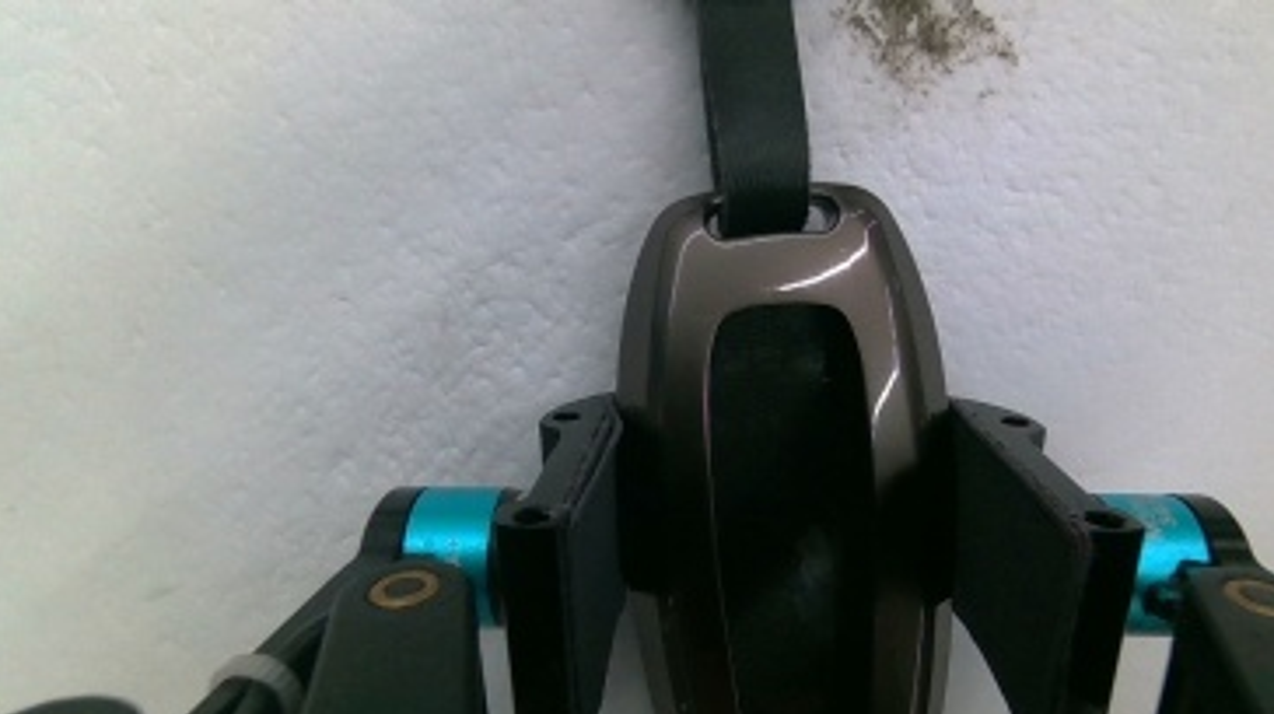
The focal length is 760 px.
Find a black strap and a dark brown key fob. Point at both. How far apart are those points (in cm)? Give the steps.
Black strap: pixel (750, 96), depth ≈ 8.1 cm
Dark brown key fob: pixel (782, 526), depth ≈ 8.6 cm
Difference in the image plane ≈ 4.7 cm
Depth difference = 8.6 − 8.1 = 0.5 cm
Total distance = √(difference in the image plane² + depth difference²) = √(4.7² + 0.5²) = 4.7 cm
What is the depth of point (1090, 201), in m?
0.105
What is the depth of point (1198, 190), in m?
0.105
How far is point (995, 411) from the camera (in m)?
0.086
